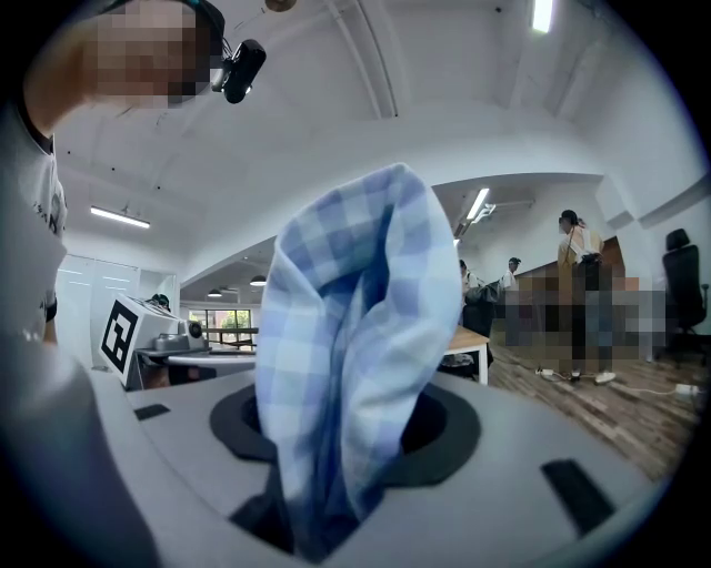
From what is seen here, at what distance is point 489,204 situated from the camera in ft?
7.83

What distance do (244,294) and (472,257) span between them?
7546mm

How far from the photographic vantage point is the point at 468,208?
3087 millimetres

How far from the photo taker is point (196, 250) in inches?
106.92

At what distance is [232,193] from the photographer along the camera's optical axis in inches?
91.14

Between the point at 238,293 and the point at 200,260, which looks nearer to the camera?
the point at 200,260

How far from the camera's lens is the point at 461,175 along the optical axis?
3.797 ft

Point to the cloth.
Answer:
(339, 334)

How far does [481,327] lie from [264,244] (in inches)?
101.26

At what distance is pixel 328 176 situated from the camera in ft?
5.49

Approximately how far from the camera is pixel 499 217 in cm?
310.5

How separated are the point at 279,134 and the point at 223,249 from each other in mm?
1853

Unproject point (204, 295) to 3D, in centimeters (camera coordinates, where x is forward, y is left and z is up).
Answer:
(496.7, 529.0, -45.8)

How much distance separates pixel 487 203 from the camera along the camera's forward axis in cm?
240.6

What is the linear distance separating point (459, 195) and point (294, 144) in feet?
10.60

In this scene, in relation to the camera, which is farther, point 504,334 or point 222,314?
point 222,314

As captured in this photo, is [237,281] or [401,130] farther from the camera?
[237,281]

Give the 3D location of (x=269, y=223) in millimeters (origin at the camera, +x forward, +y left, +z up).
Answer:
(1909, 1012, 742)
